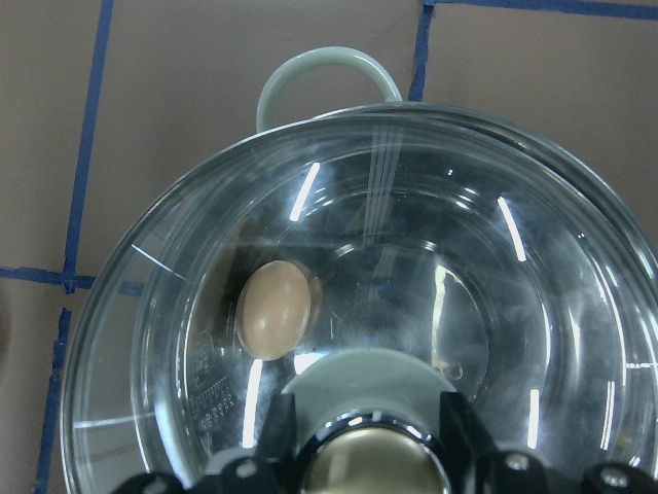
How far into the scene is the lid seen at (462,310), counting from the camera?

28.2cm.

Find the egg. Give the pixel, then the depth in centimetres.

(275,310), 26.4cm

